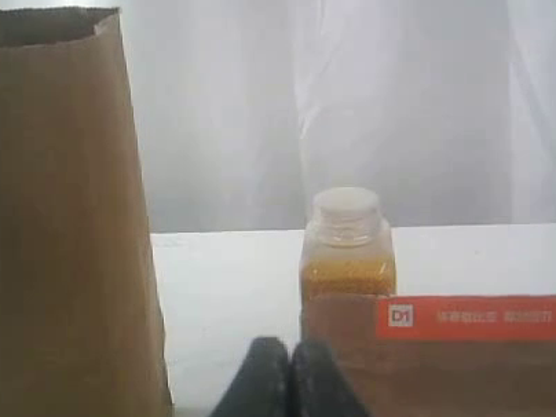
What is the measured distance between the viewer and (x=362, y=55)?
757 mm

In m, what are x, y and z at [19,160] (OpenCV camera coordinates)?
(-0.088, -0.017, 0.235)

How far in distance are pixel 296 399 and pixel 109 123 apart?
192 mm

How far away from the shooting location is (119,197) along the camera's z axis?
276 millimetres

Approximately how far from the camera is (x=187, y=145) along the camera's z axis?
32.06 inches

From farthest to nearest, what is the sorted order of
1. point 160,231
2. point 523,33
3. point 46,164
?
point 160,231 → point 523,33 → point 46,164

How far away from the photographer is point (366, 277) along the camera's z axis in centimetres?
36.6

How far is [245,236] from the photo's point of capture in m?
0.771

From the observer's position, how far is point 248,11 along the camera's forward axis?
749mm

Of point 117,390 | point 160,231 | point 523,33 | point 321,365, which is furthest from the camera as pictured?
point 160,231

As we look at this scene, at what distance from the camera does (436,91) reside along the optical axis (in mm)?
763

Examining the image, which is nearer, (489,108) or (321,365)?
(321,365)

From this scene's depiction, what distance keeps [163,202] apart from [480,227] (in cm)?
38.2

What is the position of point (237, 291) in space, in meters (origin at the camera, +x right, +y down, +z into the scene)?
(-0.038, 0.078, 0.640)

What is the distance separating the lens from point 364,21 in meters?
0.743

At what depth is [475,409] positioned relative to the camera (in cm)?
23.4

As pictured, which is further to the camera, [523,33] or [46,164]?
[523,33]

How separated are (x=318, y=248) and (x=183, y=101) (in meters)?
0.460

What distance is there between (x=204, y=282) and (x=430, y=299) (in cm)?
45.4

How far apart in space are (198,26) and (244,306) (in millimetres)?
332

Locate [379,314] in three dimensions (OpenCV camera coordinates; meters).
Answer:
(0.034, 0.036, 0.227)

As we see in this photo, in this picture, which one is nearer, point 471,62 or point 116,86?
point 116,86

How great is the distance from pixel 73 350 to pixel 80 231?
5.2 cm
